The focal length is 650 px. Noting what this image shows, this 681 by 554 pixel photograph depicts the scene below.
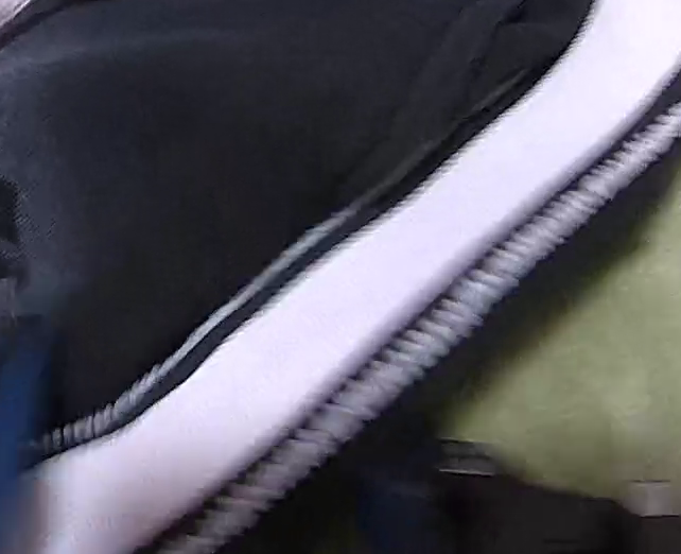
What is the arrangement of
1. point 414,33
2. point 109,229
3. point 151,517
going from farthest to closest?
point 414,33 > point 109,229 > point 151,517

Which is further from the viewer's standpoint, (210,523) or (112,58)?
(112,58)

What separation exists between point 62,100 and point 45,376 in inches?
2.25

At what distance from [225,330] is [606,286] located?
0.077 metres

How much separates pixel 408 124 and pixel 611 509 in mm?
84

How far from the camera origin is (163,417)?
0.101 metres

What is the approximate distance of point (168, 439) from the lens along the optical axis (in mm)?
99

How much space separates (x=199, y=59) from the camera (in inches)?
5.10

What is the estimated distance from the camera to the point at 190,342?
0.113m

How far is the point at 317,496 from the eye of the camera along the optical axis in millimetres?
102

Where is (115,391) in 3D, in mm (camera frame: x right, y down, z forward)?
(-39, 21, 112)

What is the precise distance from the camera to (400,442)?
0.107 metres

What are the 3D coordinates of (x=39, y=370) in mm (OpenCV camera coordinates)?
(-51, 18, 106)

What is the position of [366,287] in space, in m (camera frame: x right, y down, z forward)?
(0.004, 0.002, 0.109)

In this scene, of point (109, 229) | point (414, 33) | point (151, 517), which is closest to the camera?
point (151, 517)

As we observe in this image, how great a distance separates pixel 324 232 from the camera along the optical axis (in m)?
0.120

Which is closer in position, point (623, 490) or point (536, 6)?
point (623, 490)

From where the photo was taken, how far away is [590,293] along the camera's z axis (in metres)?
0.129

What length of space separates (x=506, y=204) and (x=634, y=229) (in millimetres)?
40

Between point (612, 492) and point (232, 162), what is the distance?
9.6 cm

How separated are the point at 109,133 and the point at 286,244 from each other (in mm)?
42

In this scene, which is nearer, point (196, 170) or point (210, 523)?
point (210, 523)

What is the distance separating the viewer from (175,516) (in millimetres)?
93
